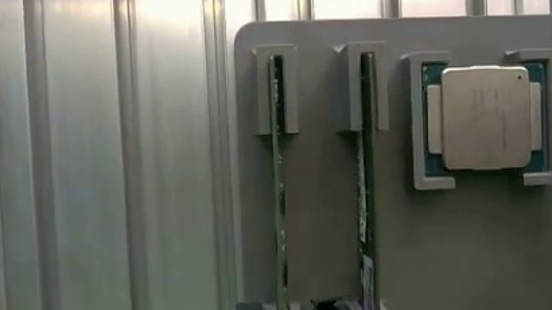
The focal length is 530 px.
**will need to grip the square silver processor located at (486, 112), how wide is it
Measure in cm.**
3.8 cm

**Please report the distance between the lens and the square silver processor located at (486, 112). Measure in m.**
0.220 m

